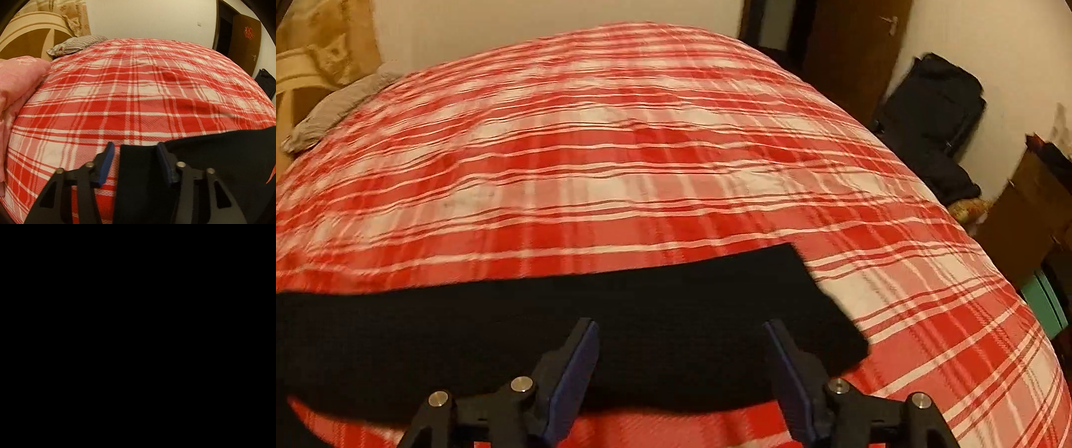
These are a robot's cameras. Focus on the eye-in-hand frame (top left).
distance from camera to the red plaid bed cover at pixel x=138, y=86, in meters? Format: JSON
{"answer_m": 0.228}

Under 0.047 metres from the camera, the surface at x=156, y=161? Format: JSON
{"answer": false}

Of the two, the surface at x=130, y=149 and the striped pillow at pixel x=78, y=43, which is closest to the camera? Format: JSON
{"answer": "surface at x=130, y=149"}

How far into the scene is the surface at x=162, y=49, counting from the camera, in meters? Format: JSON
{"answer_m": 0.490}

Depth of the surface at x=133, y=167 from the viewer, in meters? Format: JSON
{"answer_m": 0.112}

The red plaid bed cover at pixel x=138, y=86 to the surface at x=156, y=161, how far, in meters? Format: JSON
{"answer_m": 0.166}

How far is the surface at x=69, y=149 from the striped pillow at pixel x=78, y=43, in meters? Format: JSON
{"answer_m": 0.852}

